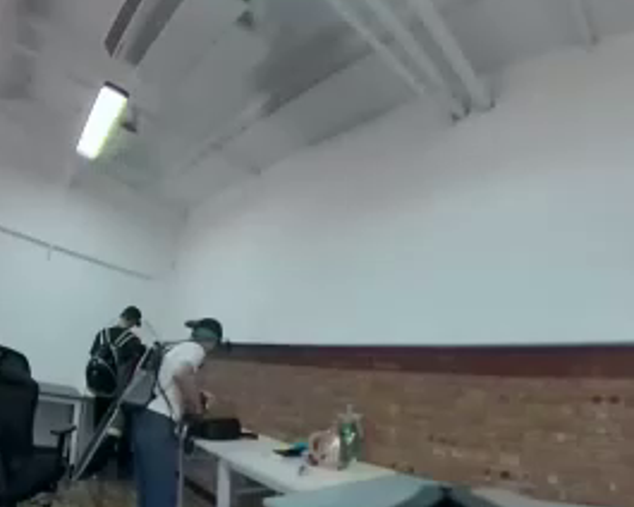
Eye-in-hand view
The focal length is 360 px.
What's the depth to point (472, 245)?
1.60 meters
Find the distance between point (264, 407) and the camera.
2.61 meters
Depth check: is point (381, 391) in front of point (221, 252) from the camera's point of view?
yes
